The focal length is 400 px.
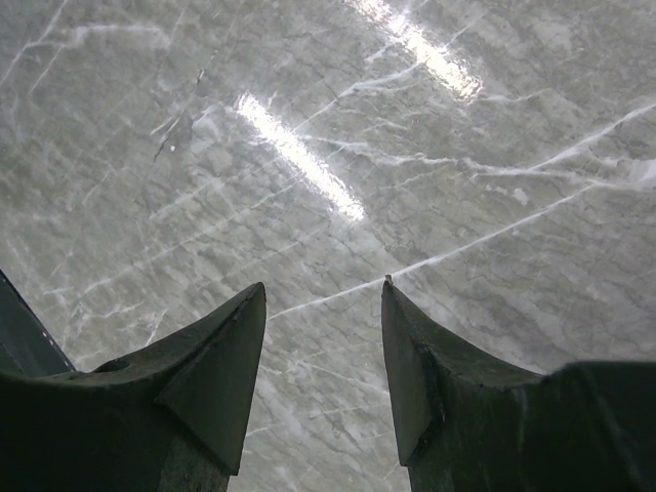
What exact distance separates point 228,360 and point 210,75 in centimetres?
22.2

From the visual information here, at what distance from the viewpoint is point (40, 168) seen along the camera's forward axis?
0.354 metres

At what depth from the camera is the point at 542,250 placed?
203mm

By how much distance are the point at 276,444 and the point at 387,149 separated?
229 mm

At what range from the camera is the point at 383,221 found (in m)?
0.234

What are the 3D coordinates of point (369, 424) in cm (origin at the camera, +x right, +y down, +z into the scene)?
(2.2, 11.9, 26.4)

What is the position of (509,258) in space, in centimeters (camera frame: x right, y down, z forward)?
(9.1, 0.8, 21.0)

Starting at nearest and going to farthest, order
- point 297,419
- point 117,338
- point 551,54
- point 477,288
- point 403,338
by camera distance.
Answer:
point 403,338
point 551,54
point 477,288
point 297,419
point 117,338

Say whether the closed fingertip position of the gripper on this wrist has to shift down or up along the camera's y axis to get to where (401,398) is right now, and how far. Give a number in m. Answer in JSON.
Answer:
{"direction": "down", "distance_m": 0.021}

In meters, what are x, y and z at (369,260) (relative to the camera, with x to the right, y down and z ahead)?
(0.020, 0.010, 0.243)

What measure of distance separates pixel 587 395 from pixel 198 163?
0.283m

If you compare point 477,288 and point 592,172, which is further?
point 477,288

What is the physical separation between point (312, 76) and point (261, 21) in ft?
0.158

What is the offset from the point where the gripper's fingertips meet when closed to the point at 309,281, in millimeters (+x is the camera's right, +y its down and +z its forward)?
(-12, 6, 113)

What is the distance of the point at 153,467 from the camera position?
6.6 cm

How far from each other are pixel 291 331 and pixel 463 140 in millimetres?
163

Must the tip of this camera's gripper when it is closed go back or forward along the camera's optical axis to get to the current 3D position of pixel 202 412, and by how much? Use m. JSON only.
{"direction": "back", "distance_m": 0.067}

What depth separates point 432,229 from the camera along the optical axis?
0.733ft

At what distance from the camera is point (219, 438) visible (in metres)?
0.093

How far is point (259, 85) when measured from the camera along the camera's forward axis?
250mm

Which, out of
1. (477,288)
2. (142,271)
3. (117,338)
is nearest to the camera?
(477,288)

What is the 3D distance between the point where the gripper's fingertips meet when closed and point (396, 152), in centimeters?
10.9

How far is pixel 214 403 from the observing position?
89 millimetres

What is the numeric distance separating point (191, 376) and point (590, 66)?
0.677 ft

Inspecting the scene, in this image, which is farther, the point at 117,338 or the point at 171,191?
the point at 117,338

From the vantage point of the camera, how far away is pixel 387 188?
230 millimetres

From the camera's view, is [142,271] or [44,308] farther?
[44,308]
